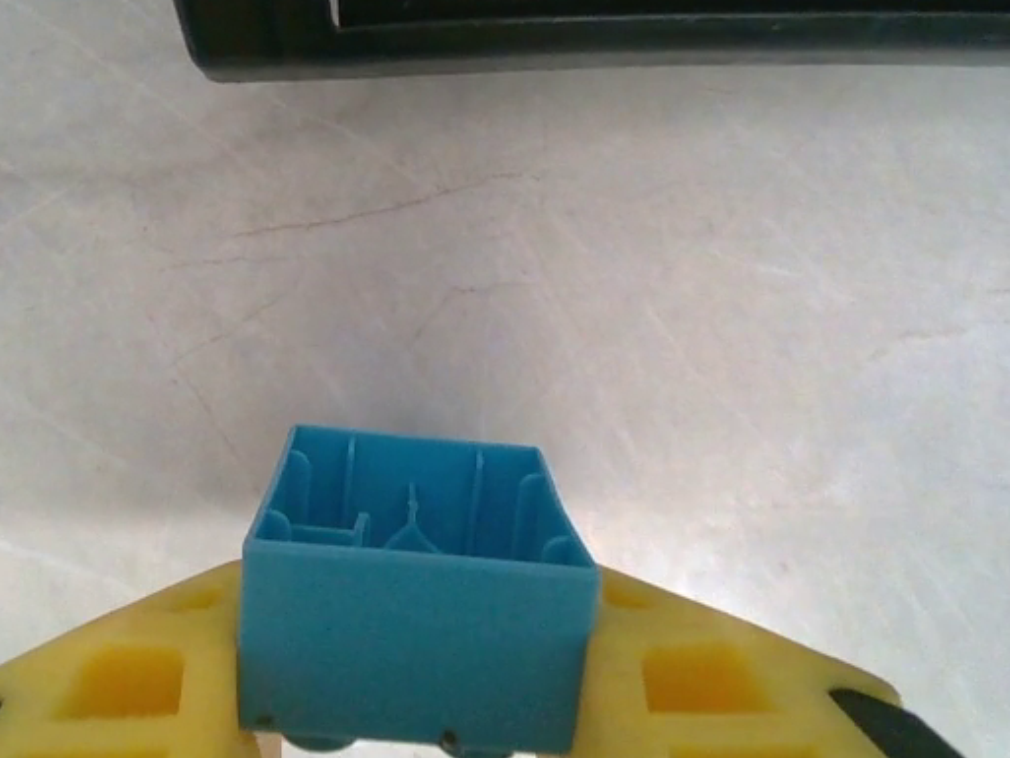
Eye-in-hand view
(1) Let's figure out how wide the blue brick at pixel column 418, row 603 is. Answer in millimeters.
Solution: 32 mm
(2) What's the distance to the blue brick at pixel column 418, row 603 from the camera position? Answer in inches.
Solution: 2.7 in
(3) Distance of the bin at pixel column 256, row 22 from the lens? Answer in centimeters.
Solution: 7.5 cm
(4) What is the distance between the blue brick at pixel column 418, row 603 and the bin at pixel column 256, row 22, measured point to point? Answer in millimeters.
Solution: 57 mm
